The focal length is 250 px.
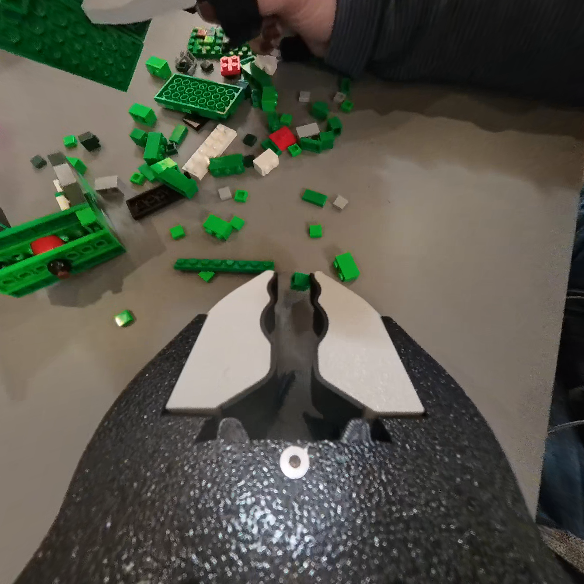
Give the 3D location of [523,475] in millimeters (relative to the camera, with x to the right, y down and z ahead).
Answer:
(119, 95, 126)

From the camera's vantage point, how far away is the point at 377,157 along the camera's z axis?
0.18 meters

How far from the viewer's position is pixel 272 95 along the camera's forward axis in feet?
0.62

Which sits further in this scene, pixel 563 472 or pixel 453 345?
pixel 563 472

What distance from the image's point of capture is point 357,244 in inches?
6.45

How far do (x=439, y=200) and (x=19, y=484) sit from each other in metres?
0.30

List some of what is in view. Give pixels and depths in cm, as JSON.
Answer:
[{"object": "grey table", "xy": [442, 252], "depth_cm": 16.0}, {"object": "small green brick", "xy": [300, 281], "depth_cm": 14.6}, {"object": "long green strip", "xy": [224, 265], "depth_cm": 15.7}]

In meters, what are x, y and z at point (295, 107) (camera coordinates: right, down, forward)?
(0.003, -0.148, 0.197)

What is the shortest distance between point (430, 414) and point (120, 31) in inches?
9.03

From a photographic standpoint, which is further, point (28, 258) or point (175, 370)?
point (28, 258)

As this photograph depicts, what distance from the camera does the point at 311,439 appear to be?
0.13 metres

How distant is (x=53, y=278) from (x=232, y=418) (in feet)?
0.54

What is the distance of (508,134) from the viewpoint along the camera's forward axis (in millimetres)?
183

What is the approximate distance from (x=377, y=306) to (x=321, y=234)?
59mm

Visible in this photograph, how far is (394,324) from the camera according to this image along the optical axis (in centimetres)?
9.1

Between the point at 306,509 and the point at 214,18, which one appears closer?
the point at 306,509

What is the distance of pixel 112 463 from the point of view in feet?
0.17

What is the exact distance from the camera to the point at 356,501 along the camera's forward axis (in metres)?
0.04
